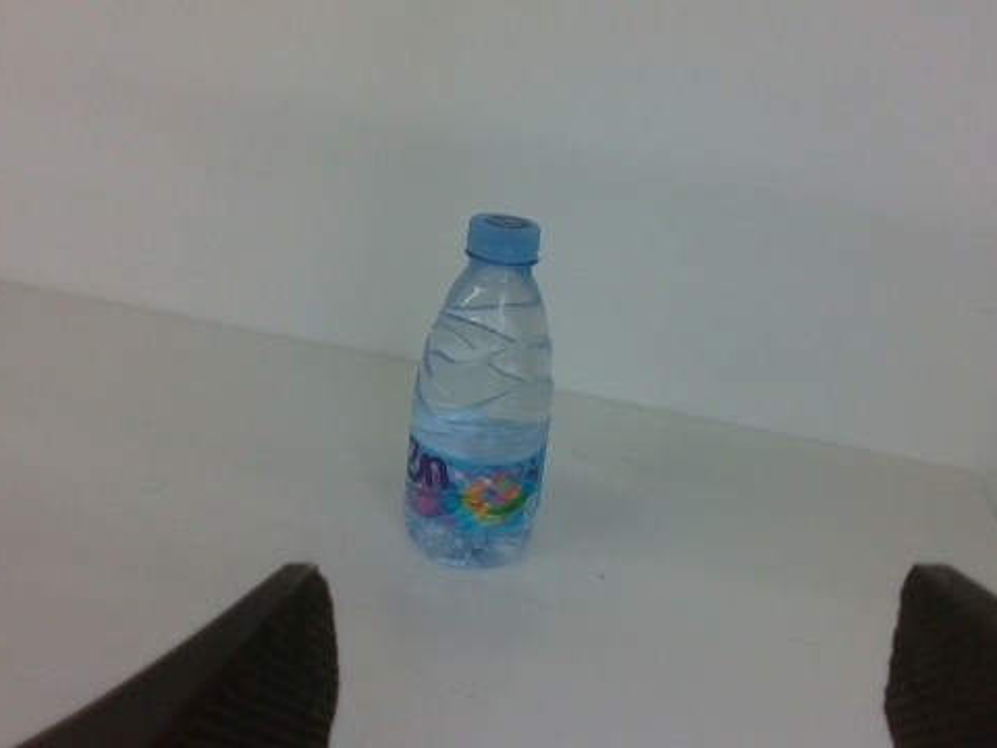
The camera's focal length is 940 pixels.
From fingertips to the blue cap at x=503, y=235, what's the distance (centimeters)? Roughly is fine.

about 30 cm

